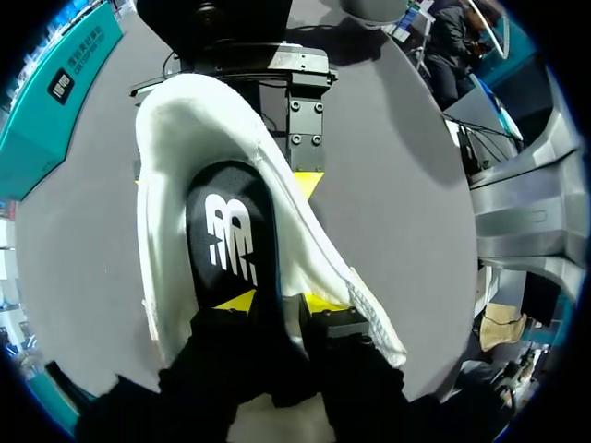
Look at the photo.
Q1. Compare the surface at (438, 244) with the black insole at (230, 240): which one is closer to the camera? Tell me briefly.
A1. Looks like the black insole at (230, 240).

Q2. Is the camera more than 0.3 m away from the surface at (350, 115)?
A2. No.

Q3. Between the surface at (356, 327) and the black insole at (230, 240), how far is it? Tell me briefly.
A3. The distance is about 0.088 m.

